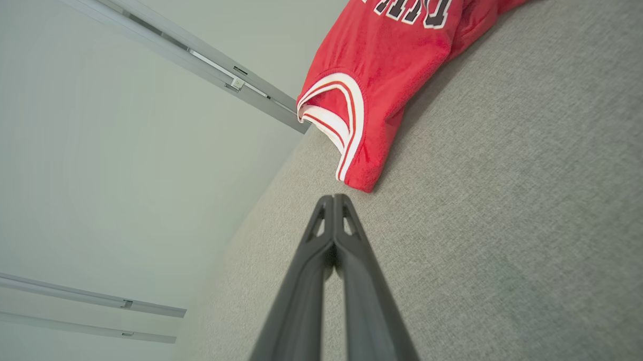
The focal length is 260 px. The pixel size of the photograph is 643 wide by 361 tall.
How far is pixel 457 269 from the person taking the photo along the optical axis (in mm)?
137

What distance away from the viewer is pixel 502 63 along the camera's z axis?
0.154 metres

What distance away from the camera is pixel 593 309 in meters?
0.094

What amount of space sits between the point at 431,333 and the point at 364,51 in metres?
0.212

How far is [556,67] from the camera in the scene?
0.129 metres

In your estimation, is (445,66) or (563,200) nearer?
(563,200)

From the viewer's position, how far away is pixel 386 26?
7.95 inches

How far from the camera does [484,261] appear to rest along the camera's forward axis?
5.05 inches

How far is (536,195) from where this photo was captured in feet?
0.391

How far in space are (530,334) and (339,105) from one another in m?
0.204

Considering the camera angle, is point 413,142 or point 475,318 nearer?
point 475,318

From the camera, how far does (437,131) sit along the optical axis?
175 millimetres

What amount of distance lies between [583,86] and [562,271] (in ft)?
0.284

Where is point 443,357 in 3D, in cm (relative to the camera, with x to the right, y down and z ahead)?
(6.3, 9.1, 13.1)

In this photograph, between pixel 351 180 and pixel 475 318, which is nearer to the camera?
pixel 475 318

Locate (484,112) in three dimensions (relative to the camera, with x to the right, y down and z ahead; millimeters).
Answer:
(97, -41, 153)

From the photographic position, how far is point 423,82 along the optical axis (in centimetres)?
18.8

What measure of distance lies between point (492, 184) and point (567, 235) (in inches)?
1.55

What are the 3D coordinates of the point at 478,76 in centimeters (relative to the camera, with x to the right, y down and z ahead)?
(10.1, -6.7, 16.4)

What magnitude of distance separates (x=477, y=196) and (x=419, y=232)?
1.56 inches

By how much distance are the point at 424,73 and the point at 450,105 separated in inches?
1.19
